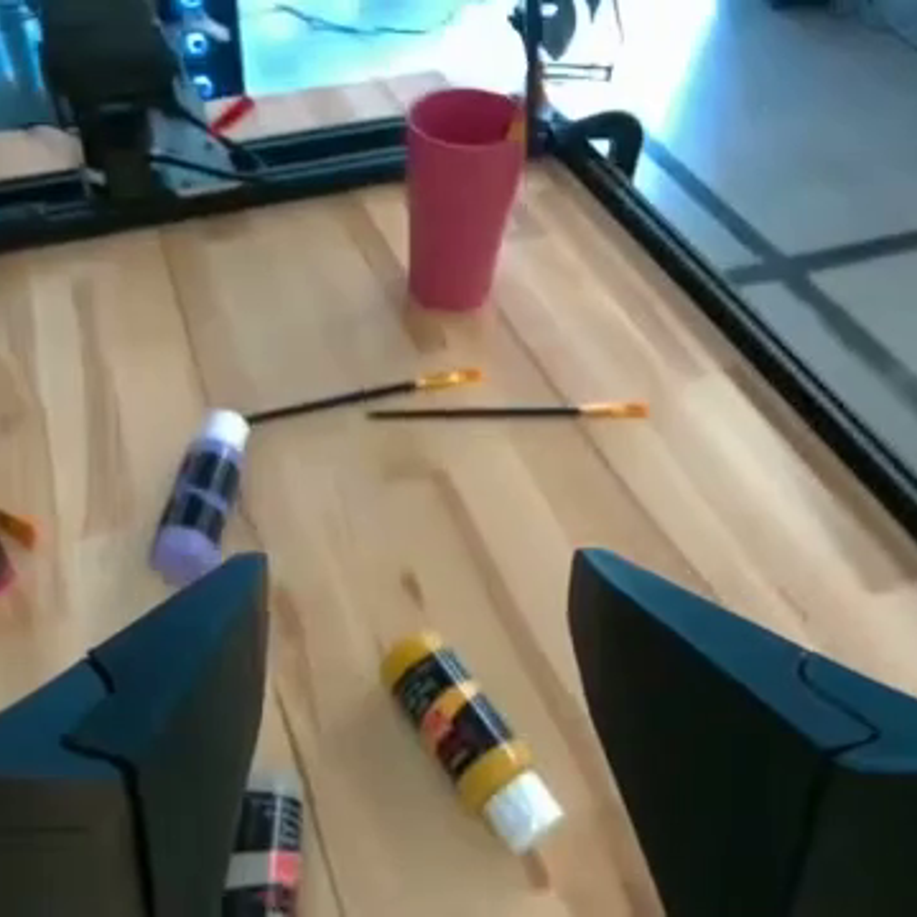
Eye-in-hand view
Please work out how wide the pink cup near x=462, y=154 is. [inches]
Approx. 2.6 in
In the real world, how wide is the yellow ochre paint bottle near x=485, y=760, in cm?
Approx. 3.1 cm
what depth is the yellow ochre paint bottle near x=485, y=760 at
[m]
Approx. 0.345 m
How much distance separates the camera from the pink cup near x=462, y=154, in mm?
Approx. 484 mm
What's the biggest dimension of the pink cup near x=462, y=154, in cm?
Approx. 14.0 cm
